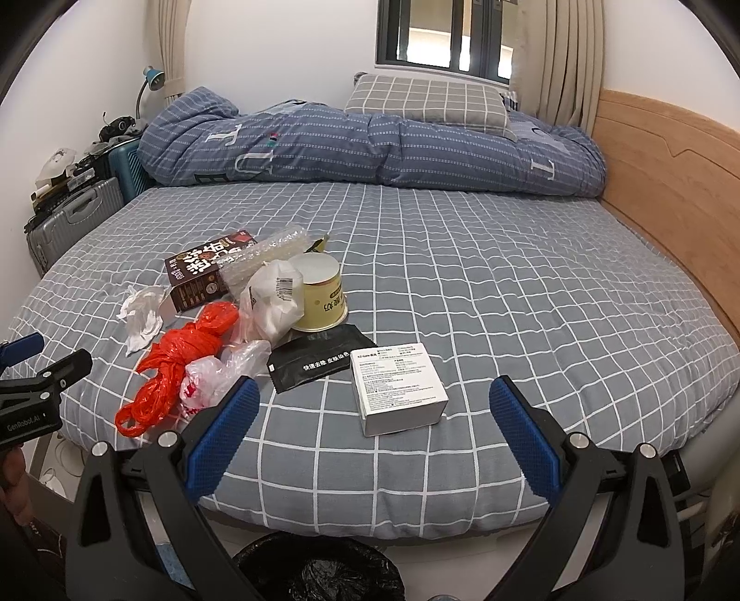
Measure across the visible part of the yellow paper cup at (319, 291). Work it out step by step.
True size ≈ 9.2 cm
Endpoints: (317, 253), (321, 330)
Apparent size = √((321 − 317)² + (330 − 253)²) = 77 px
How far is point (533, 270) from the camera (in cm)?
46.2
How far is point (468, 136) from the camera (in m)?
0.763
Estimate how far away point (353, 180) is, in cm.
83.4
